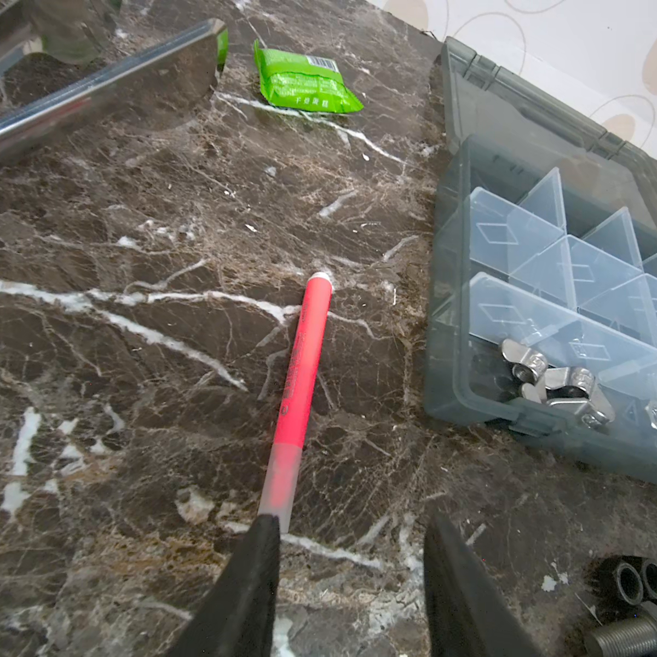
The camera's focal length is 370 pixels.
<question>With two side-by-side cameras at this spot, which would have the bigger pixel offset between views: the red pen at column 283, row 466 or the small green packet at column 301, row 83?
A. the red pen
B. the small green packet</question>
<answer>A. the red pen</answer>
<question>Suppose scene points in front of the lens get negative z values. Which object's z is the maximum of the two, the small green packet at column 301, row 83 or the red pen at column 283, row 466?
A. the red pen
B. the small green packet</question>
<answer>A. the red pen</answer>
